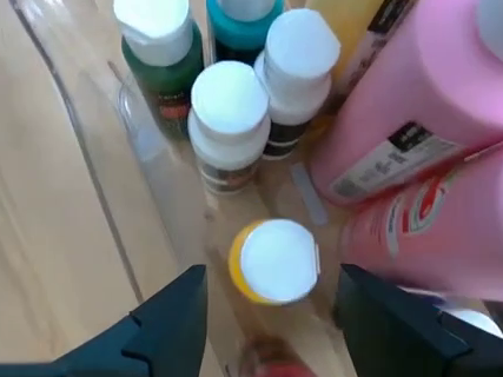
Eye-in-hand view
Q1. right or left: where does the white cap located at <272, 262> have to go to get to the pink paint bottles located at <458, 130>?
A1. right

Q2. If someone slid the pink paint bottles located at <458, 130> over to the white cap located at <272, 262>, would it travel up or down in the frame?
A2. down

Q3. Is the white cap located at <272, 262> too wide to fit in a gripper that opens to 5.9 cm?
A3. no

